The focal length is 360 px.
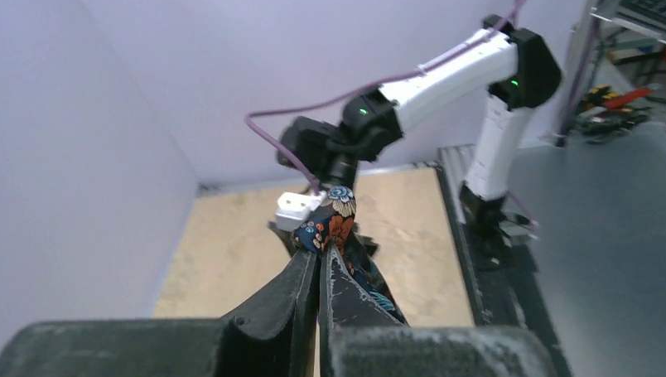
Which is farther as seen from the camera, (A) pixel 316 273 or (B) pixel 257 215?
(B) pixel 257 215

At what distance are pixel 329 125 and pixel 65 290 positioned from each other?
55.2 cm

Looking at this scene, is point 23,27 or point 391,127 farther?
point 23,27

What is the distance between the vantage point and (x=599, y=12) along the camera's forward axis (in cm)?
66.5

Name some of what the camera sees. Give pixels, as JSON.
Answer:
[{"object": "cloth", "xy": [334, 219]}]

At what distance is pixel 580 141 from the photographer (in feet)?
3.054

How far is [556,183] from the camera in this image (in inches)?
33.46

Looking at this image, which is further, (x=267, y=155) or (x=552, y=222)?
(x=267, y=155)

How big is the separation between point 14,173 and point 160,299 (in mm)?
404

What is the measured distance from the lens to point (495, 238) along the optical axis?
2.474 feet

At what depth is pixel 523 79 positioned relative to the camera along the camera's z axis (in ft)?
1.579

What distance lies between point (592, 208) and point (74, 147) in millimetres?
1084

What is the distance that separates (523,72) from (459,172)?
1.566 ft

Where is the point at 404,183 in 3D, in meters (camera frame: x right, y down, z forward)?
(0.192, -0.013, 0.955)

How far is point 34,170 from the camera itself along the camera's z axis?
600mm

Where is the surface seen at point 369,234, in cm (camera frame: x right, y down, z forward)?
(8.9, 10.9, 85.8)

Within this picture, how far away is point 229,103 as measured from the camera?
3.006ft

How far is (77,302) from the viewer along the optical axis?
25.51 inches
